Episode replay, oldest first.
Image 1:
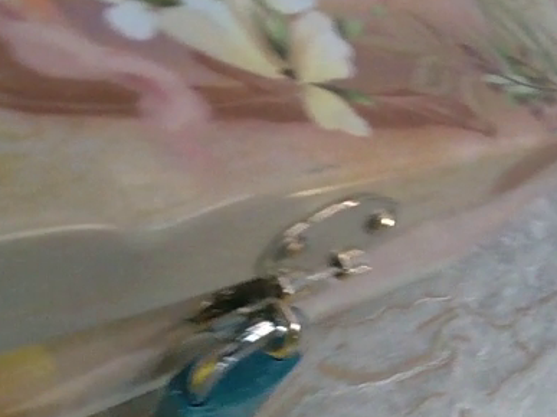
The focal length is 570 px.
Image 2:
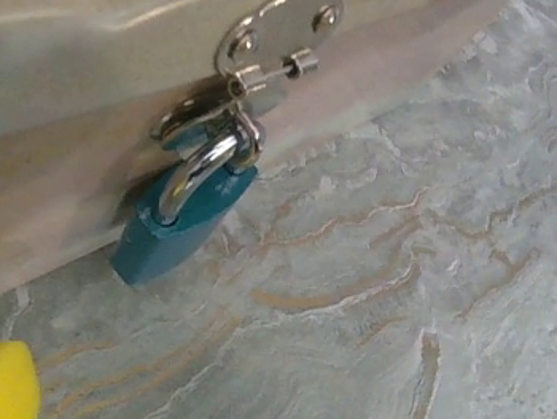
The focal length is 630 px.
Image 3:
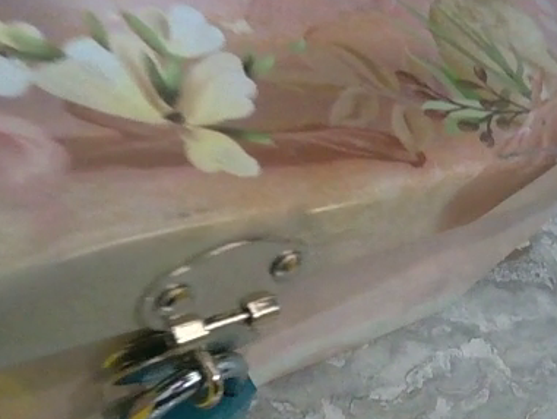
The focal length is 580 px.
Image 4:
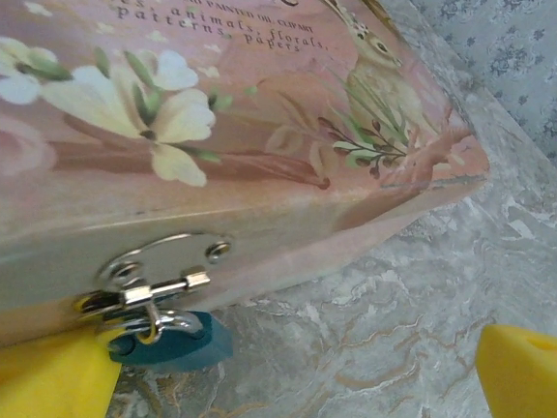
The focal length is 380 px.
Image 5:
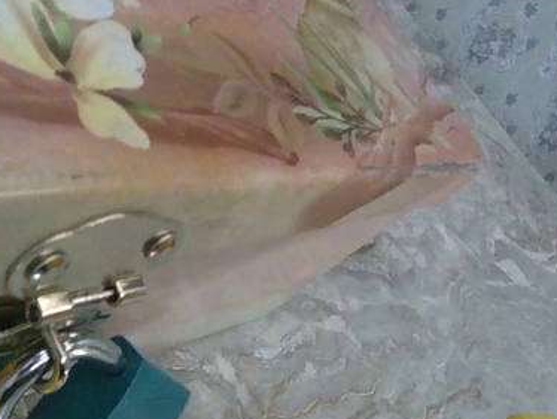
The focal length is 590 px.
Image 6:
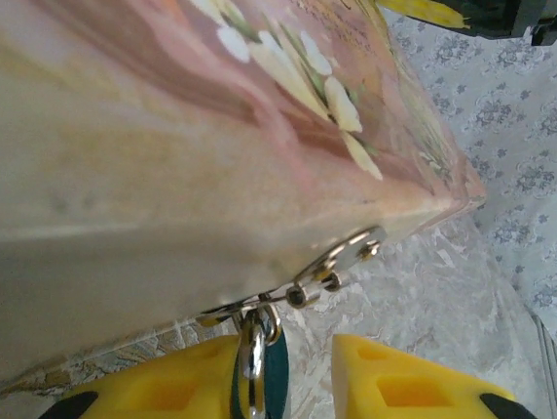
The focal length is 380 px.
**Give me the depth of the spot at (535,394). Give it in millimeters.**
Its depth is about 375 mm.

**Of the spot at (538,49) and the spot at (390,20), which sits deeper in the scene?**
It would be the spot at (390,20).

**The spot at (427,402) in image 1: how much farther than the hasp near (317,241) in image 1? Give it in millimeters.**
Looks like 76 mm.

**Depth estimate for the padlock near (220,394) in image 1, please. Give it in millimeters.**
Its depth is about 99 mm.

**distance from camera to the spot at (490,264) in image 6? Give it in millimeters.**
517 mm from the camera.

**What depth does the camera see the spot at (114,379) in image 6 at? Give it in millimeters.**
The spot at (114,379) in image 6 sits about 68 mm away.

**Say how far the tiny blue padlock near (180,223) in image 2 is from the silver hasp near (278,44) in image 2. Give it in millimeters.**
Just about 42 mm.

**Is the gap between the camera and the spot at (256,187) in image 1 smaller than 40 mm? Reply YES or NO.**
NO

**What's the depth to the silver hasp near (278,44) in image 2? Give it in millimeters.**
It's roughly 84 mm from the lens.

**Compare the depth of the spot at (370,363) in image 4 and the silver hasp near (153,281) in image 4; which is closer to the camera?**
Going with the silver hasp near (153,281) in image 4.

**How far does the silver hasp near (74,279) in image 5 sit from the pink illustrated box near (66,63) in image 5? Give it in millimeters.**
Around 26 mm, point to point.

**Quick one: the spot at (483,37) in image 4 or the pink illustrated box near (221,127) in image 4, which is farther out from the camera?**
Farther: the spot at (483,37) in image 4

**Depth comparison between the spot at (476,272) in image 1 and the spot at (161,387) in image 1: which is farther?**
It would be the spot at (476,272) in image 1.

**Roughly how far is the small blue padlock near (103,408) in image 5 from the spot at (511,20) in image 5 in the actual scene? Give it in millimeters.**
I get 619 mm.

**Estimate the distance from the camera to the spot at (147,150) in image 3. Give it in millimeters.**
I'd estimate 66 mm.

